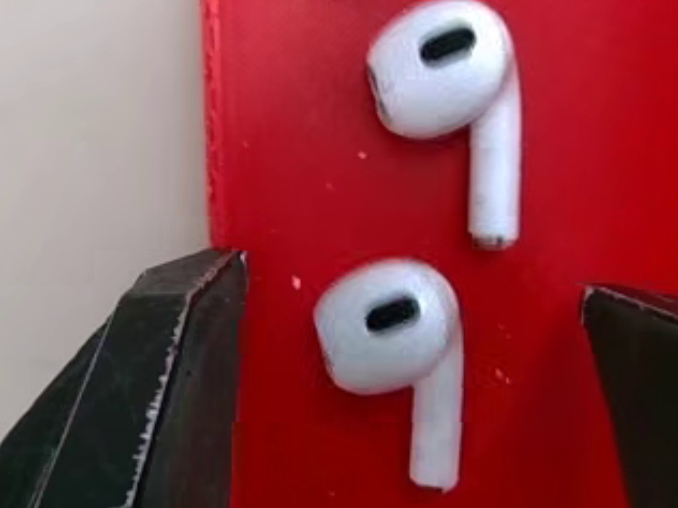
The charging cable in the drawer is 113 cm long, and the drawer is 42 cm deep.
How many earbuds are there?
Two earbuds.

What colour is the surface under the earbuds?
The surface under the earbuds is red.

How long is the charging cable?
The charging cable is 113 cm long.

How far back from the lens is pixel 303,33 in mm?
104 millimetres

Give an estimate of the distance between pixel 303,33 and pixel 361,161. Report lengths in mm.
17 millimetres

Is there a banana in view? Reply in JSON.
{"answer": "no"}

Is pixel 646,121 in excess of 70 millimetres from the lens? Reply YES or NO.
YES

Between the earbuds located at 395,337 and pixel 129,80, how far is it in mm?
45 millimetres

